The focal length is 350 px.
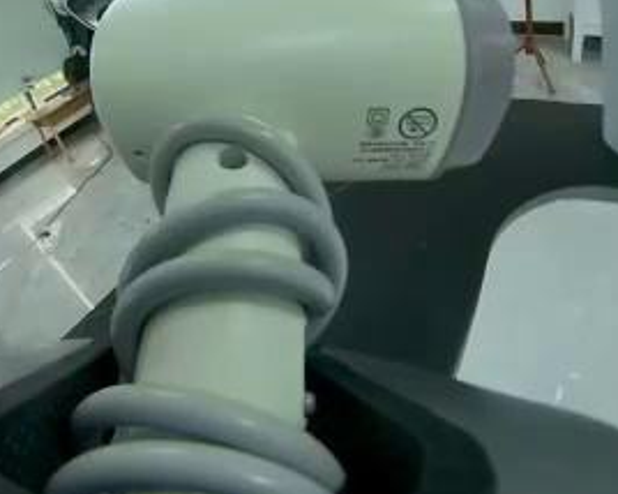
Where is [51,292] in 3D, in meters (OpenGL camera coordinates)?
(-1.118, -0.258, -1.301)

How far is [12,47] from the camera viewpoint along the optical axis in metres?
2.130

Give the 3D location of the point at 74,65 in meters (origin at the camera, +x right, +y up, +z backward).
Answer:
(-2.289, 1.770, -2.609)

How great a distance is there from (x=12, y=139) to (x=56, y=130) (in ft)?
1.928

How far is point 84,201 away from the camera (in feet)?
5.869

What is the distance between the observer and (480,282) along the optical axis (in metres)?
0.203

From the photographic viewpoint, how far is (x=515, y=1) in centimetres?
200.2

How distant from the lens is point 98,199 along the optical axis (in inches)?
70.11

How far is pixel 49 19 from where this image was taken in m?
2.311

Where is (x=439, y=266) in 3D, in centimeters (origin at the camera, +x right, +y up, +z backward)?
(7.8, -1.3, -21.8)

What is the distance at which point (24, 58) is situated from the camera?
7.447ft

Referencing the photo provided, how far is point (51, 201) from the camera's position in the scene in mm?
1867

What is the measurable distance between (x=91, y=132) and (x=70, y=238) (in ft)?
5.449

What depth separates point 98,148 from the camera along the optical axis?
233.0 cm
